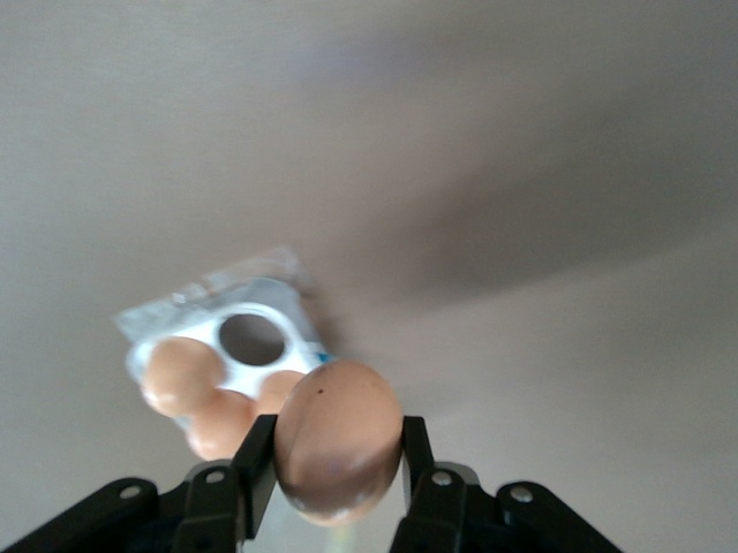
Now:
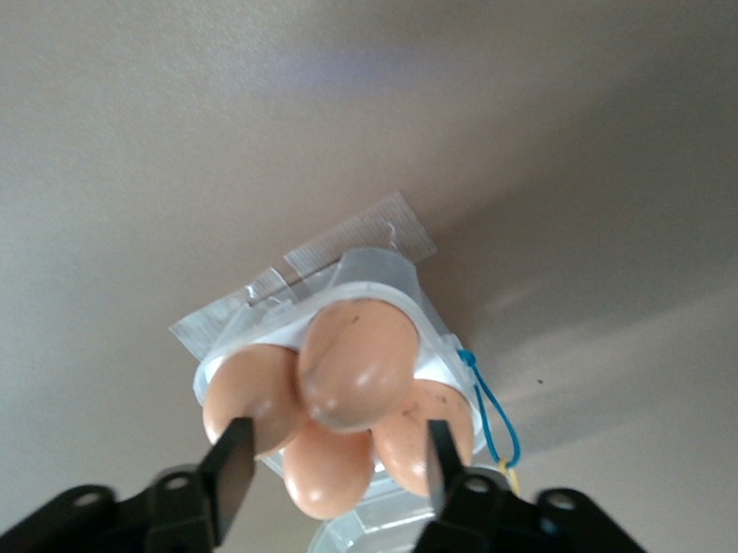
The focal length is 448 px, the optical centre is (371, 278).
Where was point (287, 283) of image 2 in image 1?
[207, 295]
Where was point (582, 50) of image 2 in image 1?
[408, 176]
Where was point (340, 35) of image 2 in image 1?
[256, 142]
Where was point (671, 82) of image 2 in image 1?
[461, 203]
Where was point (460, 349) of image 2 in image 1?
[321, 353]
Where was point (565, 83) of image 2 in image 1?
[398, 193]
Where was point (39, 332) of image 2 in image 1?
[0, 309]
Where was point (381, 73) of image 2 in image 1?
[281, 169]
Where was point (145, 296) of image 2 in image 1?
[95, 291]
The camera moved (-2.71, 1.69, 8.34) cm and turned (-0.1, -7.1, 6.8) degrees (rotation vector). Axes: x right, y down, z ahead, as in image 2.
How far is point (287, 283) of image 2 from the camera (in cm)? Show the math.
Match in image 1: (207, 295)
Lens distortion: small
Without the rotation = (207, 295) rotated by (0.1, 7.1, -6.8) degrees = (270, 309)
Parallax in y = 309 - 283 = 26 px
Pixels from centre = 309 - 278 = 31 px
Depth = (focal length * move down - pixels from centre * move ahead) / parallax = (448 * 1.69 - 31 * 8.34) / 26 = (757.12 - 258.54) / 26 = 498.58 / 26 = 19.2 cm
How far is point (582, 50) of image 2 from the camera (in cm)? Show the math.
Match in image 1: (408, 176)
Lens distortion: small
Without the rotation = (408, 176) rotated by (0.1, 7.1, -6.8) degrees = (452, 166)
Parallax in x = 452 - 582 = -130 px
Pixels from centre = 452 - 371 = 81 px
Depth = (focal length * move right - pixels from centre * move ahead) / parallax = (448 * (-2.71) - 81 * 8.34) / (-130) = (-1214.08 - 675.54) / (-130) = -1889.62 / (-130) = 14.5 cm
